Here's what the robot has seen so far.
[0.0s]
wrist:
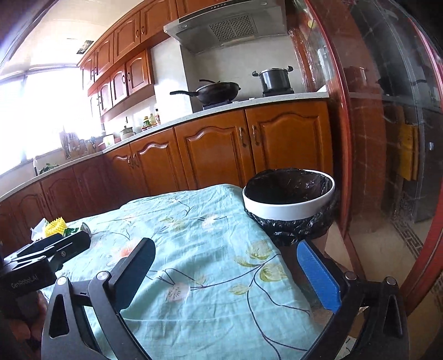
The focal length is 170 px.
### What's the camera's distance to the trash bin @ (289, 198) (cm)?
43.3

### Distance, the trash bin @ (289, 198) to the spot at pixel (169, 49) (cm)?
155.8

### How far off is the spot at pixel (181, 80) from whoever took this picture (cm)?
115.2

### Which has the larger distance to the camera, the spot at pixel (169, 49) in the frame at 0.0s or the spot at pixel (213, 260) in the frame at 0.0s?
spot at pixel (169, 49) in the frame at 0.0s

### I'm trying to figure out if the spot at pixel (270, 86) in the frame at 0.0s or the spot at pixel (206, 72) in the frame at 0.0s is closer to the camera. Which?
spot at pixel (270, 86) in the frame at 0.0s

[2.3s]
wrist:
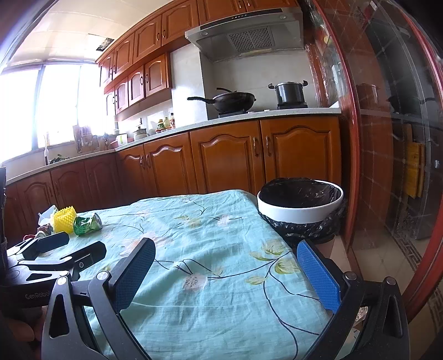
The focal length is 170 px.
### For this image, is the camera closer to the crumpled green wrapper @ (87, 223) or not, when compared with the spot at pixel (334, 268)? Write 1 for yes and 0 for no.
0

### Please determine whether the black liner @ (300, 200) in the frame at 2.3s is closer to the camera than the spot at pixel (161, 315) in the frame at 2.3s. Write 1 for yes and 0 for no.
0

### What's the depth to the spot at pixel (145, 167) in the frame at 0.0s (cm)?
119.6

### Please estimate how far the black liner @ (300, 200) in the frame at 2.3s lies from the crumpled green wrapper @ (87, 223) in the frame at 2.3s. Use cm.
58.3

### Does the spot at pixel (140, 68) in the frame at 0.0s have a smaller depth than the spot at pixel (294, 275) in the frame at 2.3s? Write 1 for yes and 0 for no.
0

